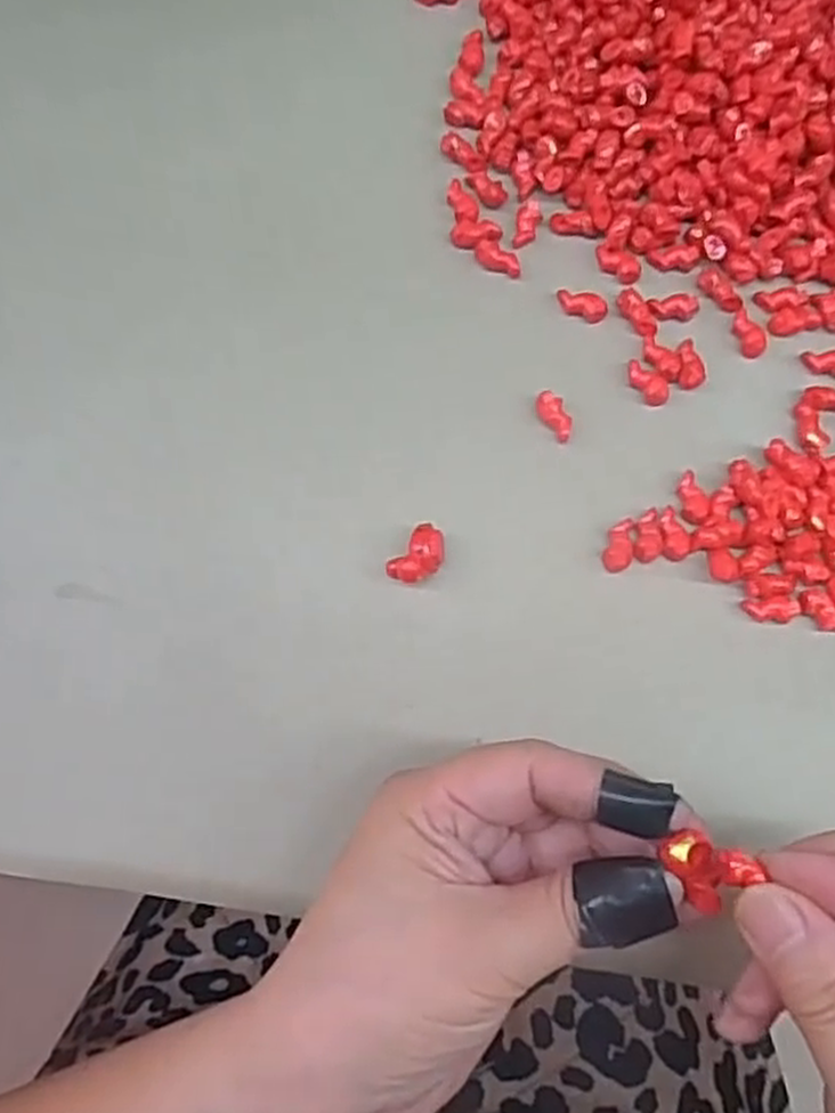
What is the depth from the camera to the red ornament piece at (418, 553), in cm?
28.9
